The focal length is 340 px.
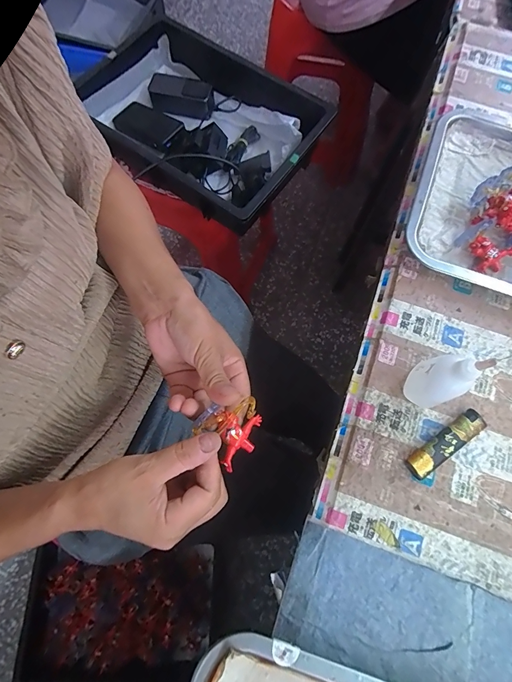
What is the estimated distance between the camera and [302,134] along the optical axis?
66.6 centimetres

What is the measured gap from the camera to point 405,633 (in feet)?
0.85

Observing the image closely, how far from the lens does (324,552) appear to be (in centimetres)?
27.4

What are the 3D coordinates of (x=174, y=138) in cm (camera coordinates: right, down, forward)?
(-16.2, -40.1, 67.4)

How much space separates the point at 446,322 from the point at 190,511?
0.942 feet

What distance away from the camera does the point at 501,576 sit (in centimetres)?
27.3

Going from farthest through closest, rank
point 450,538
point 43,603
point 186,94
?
point 43,603 > point 186,94 > point 450,538

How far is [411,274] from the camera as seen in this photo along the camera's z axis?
1.138 ft

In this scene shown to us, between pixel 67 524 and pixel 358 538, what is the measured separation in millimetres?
225

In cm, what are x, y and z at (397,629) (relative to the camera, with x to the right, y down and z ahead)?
(10.8, 22.1, 26.1)

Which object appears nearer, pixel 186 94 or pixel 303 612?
pixel 303 612

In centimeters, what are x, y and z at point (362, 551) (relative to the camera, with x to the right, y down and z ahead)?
(8.6, 17.0, 27.5)

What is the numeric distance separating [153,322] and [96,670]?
2.976 feet

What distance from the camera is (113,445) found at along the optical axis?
38.2 centimetres

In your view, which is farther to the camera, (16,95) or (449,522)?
(449,522)

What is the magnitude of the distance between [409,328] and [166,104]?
2.320ft

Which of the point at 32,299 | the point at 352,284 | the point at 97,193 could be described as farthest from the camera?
the point at 352,284

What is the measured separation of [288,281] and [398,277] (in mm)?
787

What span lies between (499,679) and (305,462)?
32.1cm

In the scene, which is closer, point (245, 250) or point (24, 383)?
point (24, 383)

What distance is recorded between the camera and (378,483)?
0.29 m

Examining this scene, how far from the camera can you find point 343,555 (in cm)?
27.4

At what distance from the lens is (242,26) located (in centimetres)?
149.9
